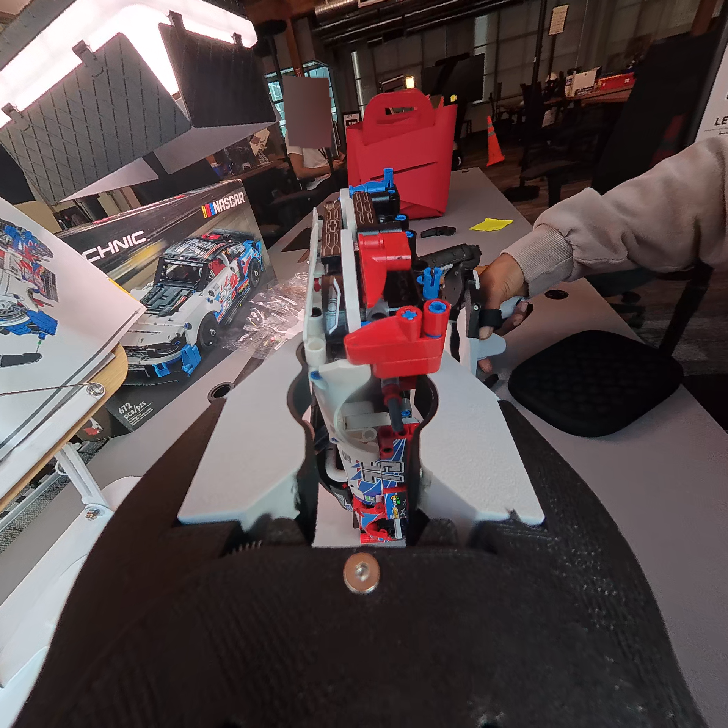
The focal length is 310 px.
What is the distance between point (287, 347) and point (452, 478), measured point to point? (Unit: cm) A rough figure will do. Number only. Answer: 8
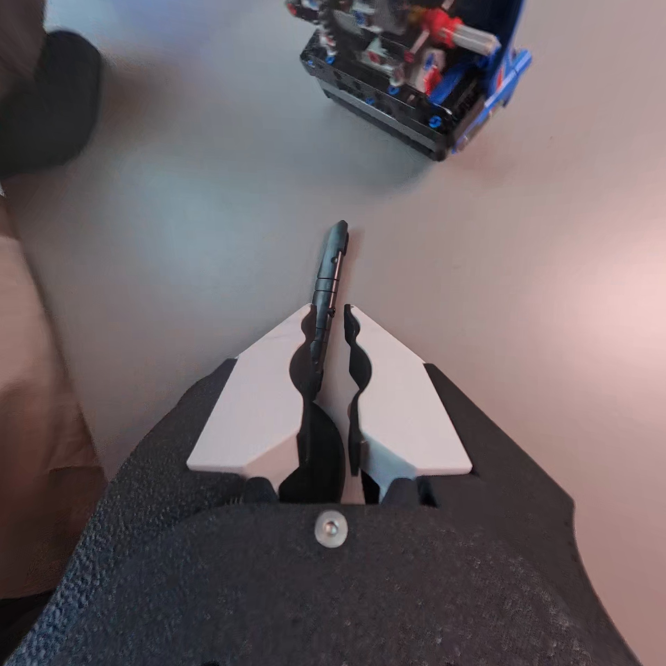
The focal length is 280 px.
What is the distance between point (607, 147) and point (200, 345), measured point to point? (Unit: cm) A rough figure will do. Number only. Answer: 27
